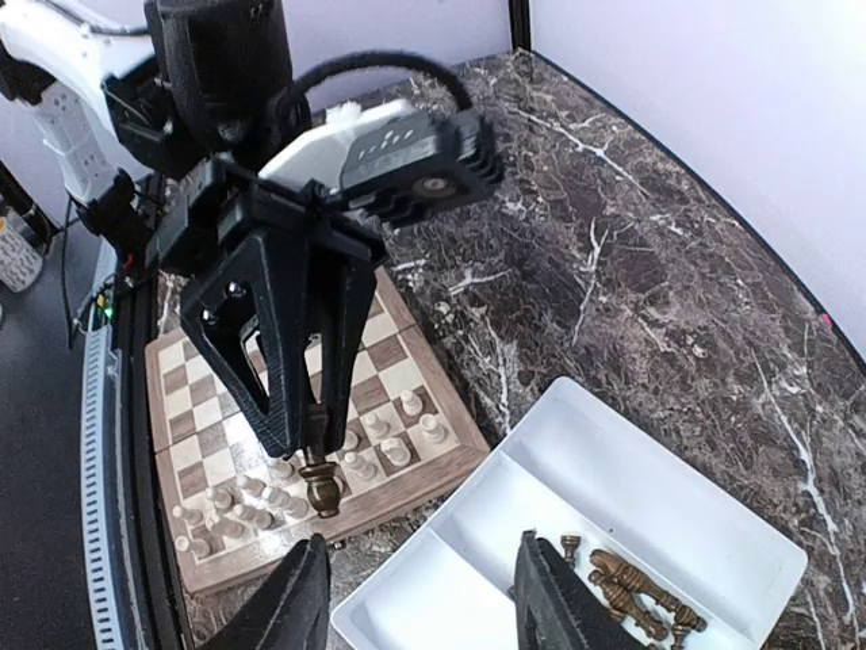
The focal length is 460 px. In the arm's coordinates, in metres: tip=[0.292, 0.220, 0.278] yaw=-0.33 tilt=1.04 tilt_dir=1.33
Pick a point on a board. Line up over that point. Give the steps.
Board: at (206, 446)
Spot straight below the gripper: (473, 588)
Offset right in the picture ≈ -0.239 m
Offset up in the picture ≈ 0.115 m
Picture right, in the arm's axes = (cos(yaw), sin(yaw)) = (cos(-0.33), sin(-0.33)) = (0.946, -0.324)
Picture up, in the arm's axes = (-sin(yaw), cos(yaw)) = (0.324, 0.946)
Move = offset right * picture right + offset up * picture up = -0.239 * (0.946, -0.324) + 0.115 * (0.324, 0.946) = (-0.189, 0.186) m
New position = tip + move = (0.292, 0.220) + (-0.189, 0.186) = (0.103, 0.406) m
Distance to move = sqrt((-0.189)^2 + 0.186^2) = 0.265 m
Already lined up (within 0.02 m)? 0.265 >= 0.02, so no
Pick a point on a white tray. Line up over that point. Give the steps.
White tray: at (575, 470)
Spot straight below the gripper: (473, 588)
Offset right in the picture ≈ 0.087 m
Offset up in the picture ≈ 0.089 m
Picture right, in the arm's axes = (cos(yaw), sin(yaw)) = (cos(-0.33), sin(-0.33)) = (0.946, -0.324)
Picture up, in the arm's axes = (-sin(yaw), cos(yaw)) = (0.324, 0.946)
Move = offset right * picture right + offset up * picture up = 0.087 * (0.946, -0.324) + 0.089 * (0.324, 0.946) = (0.111, 0.056) m
New position = tip + move = (0.292, 0.220) + (0.111, 0.056) = (0.403, 0.276) m
Distance to move = sqrt(0.111^2 + 0.056^2) = 0.124 m
Already lined up (within 0.02 m)? 0.124 >= 0.02, so no
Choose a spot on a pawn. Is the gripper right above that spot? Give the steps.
Pawn: at (395, 450)
Spot straight below the gripper: (473, 588)
Offset right in the picture ≈ -0.057 m
Offset up in the picture ≈ 0.110 m
Picture right, in the arm's axes = (cos(yaw), sin(yaw)) = (cos(-0.33), sin(-0.33)) = (0.946, -0.324)
Picture up, in the arm's axes = (-sin(yaw), cos(yaw)) = (0.324, 0.946)
Move = offset right * picture right + offset up * picture up = -0.057 * (0.946, -0.324) + 0.110 * (0.324, 0.946) = (-0.018, 0.123) m
New position = tip + move = (0.292, 0.220) + (-0.018, 0.123) = (0.274, 0.343) m
Distance to move = sqrt((-0.018)^2 + 0.123^2) = 0.124 m
Lined up (within 0.02 m)? 0.124 >= 0.02, so no
